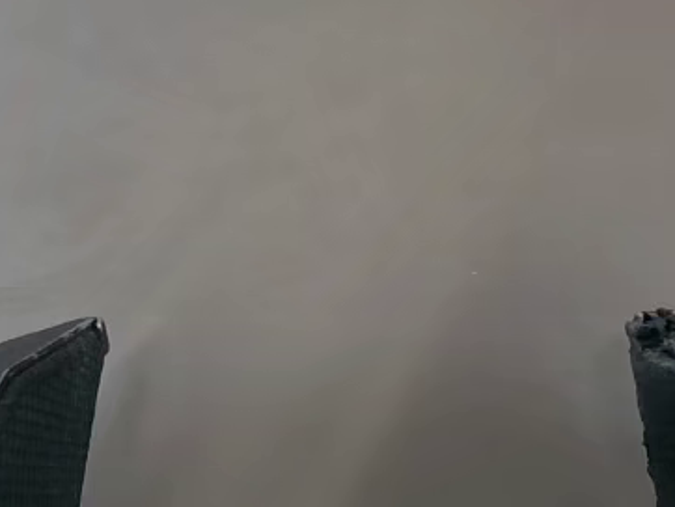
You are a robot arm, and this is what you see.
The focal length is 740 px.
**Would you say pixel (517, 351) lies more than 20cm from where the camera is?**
no

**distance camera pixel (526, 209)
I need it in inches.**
~5.0in

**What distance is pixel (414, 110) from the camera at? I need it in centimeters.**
~14.5cm

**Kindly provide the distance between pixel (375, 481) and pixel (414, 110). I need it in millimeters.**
~74mm

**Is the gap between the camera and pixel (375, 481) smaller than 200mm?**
yes

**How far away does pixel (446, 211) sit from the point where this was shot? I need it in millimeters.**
~129mm

